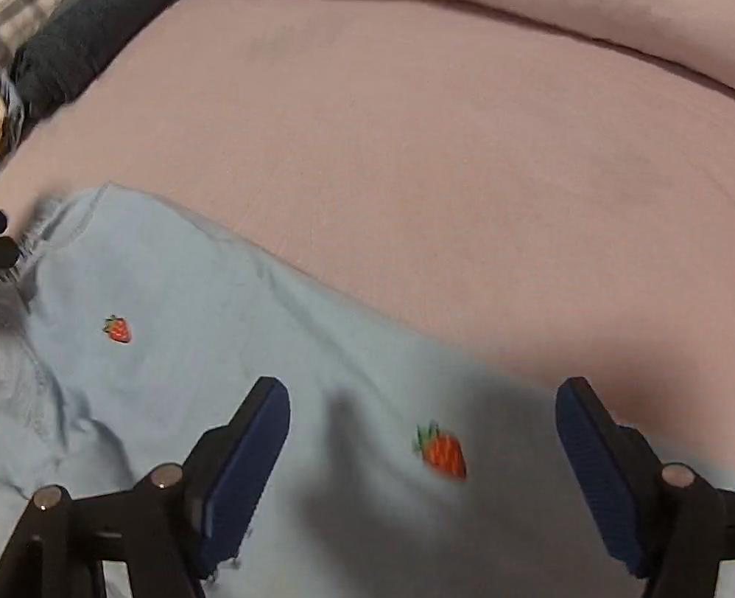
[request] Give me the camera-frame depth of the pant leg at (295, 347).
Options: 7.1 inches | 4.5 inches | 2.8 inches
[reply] 7.1 inches
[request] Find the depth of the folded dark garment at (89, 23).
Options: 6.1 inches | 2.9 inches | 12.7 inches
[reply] 12.7 inches
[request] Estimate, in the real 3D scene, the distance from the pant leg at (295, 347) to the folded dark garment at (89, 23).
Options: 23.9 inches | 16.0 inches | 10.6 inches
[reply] 16.0 inches
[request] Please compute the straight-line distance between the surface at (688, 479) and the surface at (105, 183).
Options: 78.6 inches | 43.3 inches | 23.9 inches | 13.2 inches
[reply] 13.2 inches
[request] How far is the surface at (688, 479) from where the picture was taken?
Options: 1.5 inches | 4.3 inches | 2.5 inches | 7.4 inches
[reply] 2.5 inches
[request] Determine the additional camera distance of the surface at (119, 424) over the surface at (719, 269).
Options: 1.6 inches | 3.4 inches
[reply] 1.6 inches
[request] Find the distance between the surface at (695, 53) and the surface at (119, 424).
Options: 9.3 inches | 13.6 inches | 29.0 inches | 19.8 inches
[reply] 13.6 inches
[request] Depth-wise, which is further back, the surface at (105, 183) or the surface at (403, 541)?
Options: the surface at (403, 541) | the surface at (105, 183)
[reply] the surface at (105, 183)
